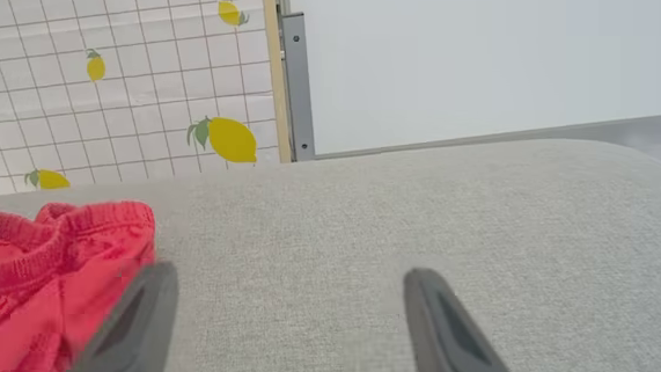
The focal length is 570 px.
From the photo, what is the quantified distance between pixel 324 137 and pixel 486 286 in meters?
0.895

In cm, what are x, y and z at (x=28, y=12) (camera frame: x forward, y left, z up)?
(87.2, 47.2, 27.3)

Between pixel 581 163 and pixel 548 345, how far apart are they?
237mm

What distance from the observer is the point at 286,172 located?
0.498 metres

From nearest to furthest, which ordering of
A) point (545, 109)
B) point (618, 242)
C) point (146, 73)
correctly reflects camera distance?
point (618, 242) < point (146, 73) < point (545, 109)

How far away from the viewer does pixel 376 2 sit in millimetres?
1101

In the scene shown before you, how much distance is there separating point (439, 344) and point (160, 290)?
49 mm

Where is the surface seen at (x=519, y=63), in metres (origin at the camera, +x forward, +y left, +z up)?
(1.188, -0.367, 0.238)

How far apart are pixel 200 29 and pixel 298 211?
59.8 centimetres

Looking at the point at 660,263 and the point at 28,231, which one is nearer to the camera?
the point at 28,231

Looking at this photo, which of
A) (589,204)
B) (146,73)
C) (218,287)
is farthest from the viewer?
(146,73)

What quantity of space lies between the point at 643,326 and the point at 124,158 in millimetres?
875

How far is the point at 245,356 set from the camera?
28.3 centimetres

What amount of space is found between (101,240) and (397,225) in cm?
19.1

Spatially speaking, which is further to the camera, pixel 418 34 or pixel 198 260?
pixel 418 34

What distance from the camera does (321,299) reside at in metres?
0.320

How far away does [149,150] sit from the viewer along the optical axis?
99.5cm

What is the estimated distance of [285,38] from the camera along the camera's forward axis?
1.083m

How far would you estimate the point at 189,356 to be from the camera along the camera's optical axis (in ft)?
0.930

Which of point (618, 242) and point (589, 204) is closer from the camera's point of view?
point (618, 242)

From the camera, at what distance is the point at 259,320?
0.305m

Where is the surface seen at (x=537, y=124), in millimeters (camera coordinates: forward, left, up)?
(1251, -426, 124)

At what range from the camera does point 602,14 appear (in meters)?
1.168
